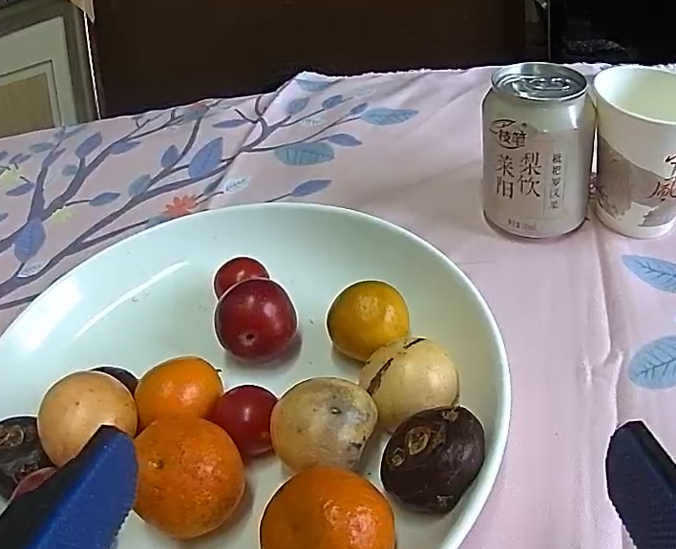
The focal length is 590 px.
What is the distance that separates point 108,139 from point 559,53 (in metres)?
0.774

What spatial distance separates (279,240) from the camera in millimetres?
333

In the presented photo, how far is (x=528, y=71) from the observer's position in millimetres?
312

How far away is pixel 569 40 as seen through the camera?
90.8 centimetres

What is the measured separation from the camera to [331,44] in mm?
1038

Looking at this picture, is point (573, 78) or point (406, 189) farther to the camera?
point (406, 189)

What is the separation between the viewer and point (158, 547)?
8.44 inches

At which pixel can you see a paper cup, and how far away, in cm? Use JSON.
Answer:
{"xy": [649, 150], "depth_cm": 27.3}

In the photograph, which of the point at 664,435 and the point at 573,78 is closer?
the point at 664,435

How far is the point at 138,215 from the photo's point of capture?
1.358 feet

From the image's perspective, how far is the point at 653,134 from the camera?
0.265 meters

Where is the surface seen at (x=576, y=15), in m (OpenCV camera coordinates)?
(0.403, -0.445, 0.880)

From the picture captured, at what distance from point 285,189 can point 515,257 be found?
166mm

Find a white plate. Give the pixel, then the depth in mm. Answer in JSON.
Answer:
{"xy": [141, 302], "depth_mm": 326}

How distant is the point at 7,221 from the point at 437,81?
0.395m

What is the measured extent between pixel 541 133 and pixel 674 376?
0.141m

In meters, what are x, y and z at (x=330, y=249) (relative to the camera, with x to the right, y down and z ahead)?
(-0.004, -0.013, 0.321)

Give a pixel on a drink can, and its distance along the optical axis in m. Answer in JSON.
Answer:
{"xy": [536, 150], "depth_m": 0.295}

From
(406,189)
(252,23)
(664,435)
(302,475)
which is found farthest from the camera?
(252,23)

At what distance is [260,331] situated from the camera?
0.874 ft
